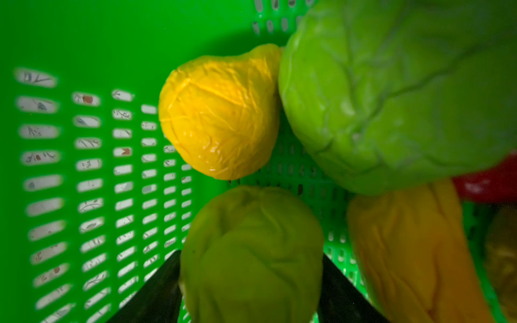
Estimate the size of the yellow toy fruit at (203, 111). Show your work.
Actual size ≈ 5.0 cm
Opposite edges: (158, 111), (279, 112)
Size in the image = sqrt((279 - 158)^2 + (112 - 111)^2) = 121 px
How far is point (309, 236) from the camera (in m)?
0.081
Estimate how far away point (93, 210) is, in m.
0.068
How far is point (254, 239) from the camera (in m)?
0.073
